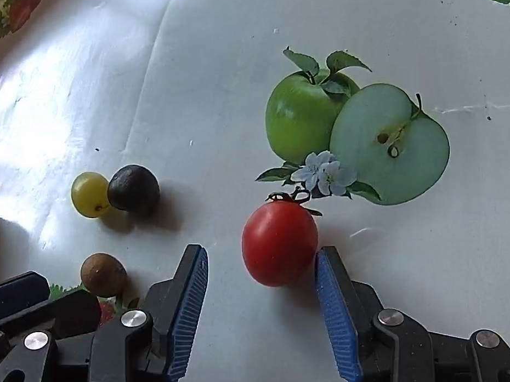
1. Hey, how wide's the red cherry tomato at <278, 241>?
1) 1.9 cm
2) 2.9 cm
2
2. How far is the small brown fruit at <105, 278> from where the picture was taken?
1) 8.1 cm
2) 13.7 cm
2
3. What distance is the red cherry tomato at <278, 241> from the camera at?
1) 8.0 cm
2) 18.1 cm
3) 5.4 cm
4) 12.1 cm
4
